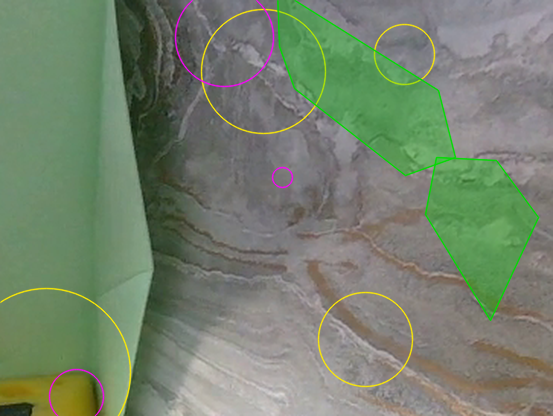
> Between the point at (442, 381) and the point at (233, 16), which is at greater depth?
point at (233, 16)
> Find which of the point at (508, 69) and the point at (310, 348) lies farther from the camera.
point at (310, 348)
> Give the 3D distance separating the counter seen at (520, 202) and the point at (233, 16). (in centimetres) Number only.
7.8
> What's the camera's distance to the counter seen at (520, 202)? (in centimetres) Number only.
9.8
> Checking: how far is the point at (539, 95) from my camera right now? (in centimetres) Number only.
9.6
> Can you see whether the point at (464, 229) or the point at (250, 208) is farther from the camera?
point at (250, 208)
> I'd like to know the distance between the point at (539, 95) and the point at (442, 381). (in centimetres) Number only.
5.4
